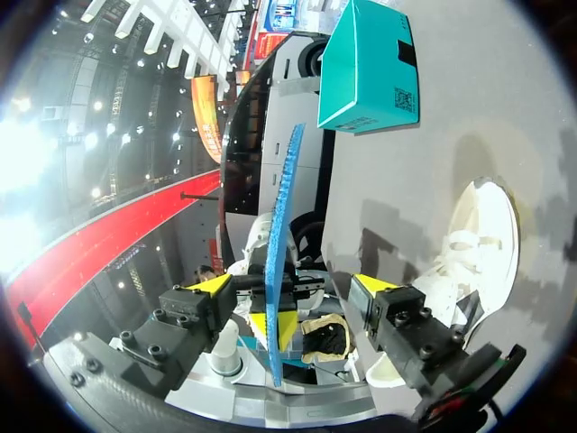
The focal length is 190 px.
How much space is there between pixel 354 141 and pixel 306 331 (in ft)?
6.76

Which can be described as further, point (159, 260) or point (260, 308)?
point (159, 260)

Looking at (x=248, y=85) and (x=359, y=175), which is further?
(x=248, y=85)

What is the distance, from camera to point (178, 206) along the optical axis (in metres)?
4.74

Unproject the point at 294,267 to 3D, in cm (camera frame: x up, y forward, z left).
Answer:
(-8.3, 25.6, -0.2)

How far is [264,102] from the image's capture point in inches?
92.26

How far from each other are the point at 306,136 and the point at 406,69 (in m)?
2.35

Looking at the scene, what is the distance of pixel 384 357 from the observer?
0.18 m

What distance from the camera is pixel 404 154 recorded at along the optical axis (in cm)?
34.4

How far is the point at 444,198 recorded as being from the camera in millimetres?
232

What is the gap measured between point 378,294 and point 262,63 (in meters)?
3.01

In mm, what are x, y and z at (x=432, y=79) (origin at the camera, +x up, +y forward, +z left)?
(230, 216, -252)

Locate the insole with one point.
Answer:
(280, 234)

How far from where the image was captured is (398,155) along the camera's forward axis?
0.37m

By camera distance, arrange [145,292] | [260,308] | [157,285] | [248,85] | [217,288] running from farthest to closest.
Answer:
1. [157,285]
2. [145,292]
3. [248,85]
4. [260,308]
5. [217,288]

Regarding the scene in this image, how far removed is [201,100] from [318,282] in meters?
5.70

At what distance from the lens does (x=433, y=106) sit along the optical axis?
235mm

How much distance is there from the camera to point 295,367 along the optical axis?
33.86 inches
